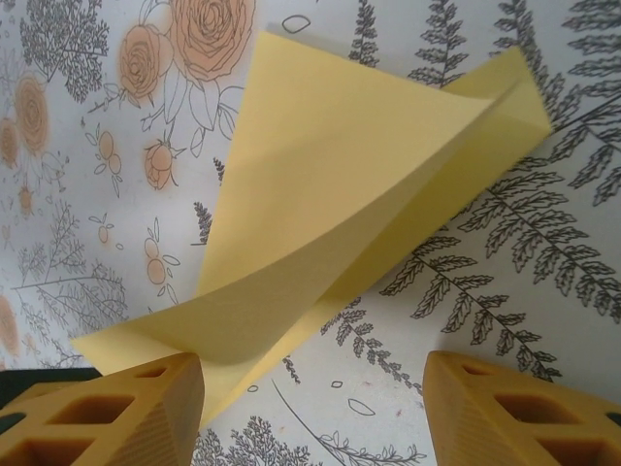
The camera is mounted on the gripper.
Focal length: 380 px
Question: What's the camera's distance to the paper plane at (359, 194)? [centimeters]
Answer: It's 10 cm away.

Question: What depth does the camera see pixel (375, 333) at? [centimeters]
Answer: It's about 10 cm away.

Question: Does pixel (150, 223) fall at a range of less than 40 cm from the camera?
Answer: yes

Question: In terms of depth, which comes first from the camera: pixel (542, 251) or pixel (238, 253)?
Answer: pixel (542, 251)

